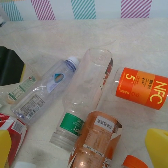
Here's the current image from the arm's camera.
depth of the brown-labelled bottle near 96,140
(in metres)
Approximately 0.19 metres.
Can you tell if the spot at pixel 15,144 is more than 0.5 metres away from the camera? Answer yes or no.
no
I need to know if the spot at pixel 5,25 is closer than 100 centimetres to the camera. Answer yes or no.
yes
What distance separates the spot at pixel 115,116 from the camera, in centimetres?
27 centimetres from the camera.
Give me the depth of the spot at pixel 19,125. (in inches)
Its depth is about 9 inches.
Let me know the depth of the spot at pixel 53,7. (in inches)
The spot at pixel 53,7 sits about 21 inches away.
